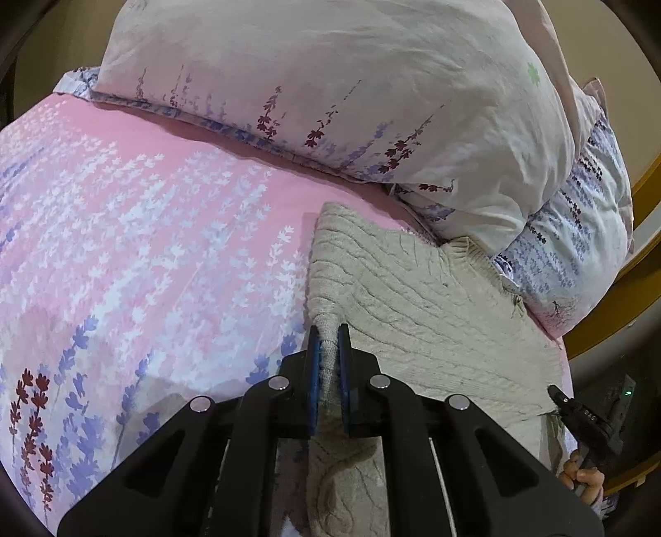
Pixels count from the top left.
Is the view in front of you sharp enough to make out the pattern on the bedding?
Yes, it's fairly sharp.
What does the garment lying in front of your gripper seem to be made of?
It seems to be made of knitted yarn, possibly wool or cotton.
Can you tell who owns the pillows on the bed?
No, I can't tell from the photo who owns them.
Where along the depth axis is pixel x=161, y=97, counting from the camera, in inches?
5.1 in
